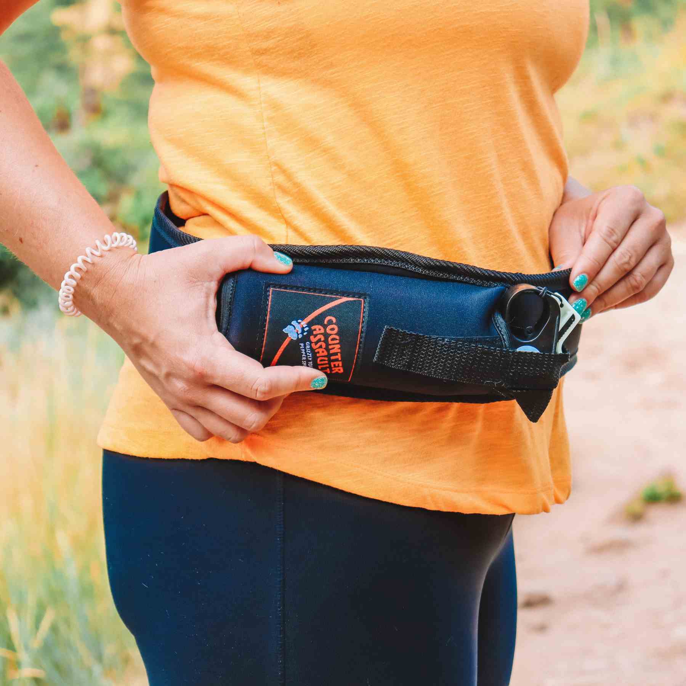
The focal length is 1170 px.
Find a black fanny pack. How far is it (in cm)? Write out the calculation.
Location: (400, 321)
Opposite edges: (149, 249), (575, 355)
Apparent size = √((575 − 149)² + (355 − 249)²) = 439 px
Real size ≈ 30.7 cm
Depth = focal length × real size ÷ apparent size = 1170 × 30.7 ÷ 439 = 81.8 cm
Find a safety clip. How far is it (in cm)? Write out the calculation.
Location: (538, 318)
Opposite edges: (503, 295), (567, 336)
Apparent size = √((567 − 503)² + (336 − 295)²) = 76 px
Real size ≈ 5.5 cm
Depth = focal length × real size ÷ apparent size = 1170 × 5.5 ÷ 76 = 84.7 cm
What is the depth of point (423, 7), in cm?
79.9
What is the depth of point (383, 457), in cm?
82.8
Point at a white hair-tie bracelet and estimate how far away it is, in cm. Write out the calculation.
Location: (80, 265)
Opposite edges: (59, 302), (119, 233)
Apparent size = √((119 − 59)² + (302 − 233)²) = 91 px
Real size ≈ 6.4 cm
Depth = focal length × real size ÷ apparent size = 1170 × 6.4 ÷ 91 = 82.3 cm
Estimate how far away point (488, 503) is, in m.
0.859
